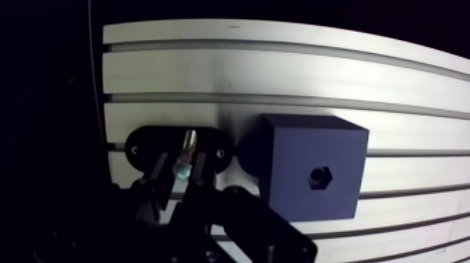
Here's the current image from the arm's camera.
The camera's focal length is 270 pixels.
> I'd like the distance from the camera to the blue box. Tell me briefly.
Roughly 18.7 centimetres.
